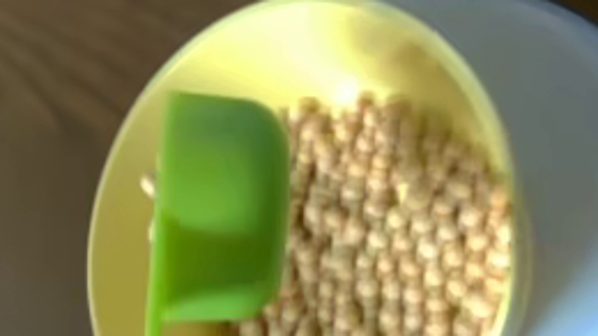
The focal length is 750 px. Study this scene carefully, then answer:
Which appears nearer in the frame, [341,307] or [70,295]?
[341,307]

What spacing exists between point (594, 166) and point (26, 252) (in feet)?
0.87

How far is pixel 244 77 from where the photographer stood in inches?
8.25

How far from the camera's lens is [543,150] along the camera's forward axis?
194 millimetres

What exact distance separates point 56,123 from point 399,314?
230mm

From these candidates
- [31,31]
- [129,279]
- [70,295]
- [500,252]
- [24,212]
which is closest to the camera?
[500,252]

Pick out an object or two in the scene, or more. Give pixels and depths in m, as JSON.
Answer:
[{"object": "bowl", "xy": [330, 17], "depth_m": 0.184}, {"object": "scoop", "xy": [217, 205], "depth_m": 0.125}]

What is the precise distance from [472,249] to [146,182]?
0.291ft

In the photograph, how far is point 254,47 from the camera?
0.20m

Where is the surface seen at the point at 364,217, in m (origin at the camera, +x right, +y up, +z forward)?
(0.016, -0.013, 0.206)

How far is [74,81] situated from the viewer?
361mm

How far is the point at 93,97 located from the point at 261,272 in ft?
0.81

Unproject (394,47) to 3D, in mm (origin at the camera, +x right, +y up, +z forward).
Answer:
(21, 28, 188)

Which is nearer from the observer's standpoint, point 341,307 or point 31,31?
point 341,307

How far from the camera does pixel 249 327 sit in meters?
0.21

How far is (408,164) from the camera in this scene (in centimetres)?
20.3

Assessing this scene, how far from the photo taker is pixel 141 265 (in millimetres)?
216

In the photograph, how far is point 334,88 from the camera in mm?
213
